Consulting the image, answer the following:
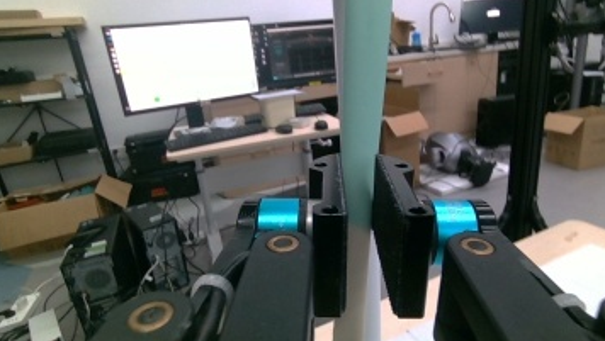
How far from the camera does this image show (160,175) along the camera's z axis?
2.758 m

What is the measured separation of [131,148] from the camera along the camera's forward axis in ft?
8.942

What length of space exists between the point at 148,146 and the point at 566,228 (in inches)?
104.46

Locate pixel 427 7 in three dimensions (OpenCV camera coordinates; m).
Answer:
(1.167, -1.523, 3.365)

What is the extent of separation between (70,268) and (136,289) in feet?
0.970

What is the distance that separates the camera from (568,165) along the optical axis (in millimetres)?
2503

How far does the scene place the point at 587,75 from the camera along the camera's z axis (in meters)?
3.240

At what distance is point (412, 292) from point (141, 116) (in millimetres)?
3088

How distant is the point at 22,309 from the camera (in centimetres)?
166.8

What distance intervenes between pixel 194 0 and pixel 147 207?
175.0 cm

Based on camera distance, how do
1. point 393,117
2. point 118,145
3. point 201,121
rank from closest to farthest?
1. point 201,121
2. point 393,117
3. point 118,145

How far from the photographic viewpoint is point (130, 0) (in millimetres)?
2642

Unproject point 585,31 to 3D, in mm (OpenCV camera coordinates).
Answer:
(870, -429, 1076)

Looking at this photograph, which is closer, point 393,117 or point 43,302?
point 43,302

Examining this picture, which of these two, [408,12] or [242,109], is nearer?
[242,109]

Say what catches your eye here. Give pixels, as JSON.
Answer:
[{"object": "strip", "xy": [362, 85]}]

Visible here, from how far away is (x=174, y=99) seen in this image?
5.481 feet

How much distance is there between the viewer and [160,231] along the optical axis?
160.5cm
